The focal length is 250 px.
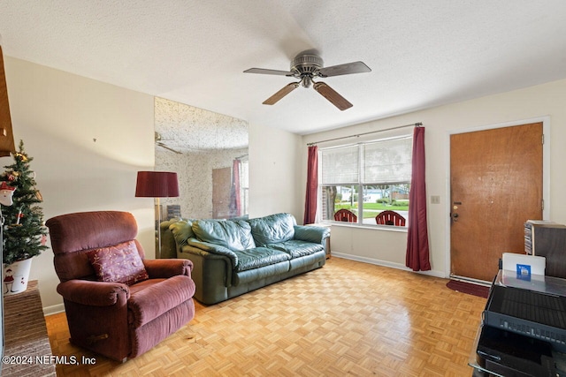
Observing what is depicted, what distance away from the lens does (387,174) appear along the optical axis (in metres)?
4.17

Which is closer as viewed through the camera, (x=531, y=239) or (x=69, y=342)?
(x=531, y=239)

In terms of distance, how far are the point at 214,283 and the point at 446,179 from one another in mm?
3432

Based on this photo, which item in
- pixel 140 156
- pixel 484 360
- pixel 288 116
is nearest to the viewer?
pixel 484 360

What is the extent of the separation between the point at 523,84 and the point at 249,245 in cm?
396

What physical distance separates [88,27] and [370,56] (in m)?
2.33

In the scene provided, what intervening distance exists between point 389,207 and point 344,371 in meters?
3.04

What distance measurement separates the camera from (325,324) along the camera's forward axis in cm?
232

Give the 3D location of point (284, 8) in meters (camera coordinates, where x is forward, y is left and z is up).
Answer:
(1.67, -0.01, 1.22)

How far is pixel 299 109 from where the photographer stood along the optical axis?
367cm

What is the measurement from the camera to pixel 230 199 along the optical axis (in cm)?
396

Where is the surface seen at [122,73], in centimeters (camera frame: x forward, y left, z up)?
(261, 170, 122)

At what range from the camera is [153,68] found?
2490mm

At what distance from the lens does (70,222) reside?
204 cm

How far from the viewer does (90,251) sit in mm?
2094

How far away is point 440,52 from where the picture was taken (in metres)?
2.20

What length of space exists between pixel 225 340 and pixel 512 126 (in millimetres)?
4060

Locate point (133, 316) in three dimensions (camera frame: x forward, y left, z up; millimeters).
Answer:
(1729, 1055, -903)

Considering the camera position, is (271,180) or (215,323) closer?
(215,323)

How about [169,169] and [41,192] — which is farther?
[169,169]

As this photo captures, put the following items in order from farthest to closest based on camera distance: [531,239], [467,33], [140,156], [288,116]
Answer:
[288,116]
[140,156]
[467,33]
[531,239]

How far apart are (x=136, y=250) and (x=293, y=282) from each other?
2.03 meters

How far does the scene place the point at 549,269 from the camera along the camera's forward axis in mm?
1481
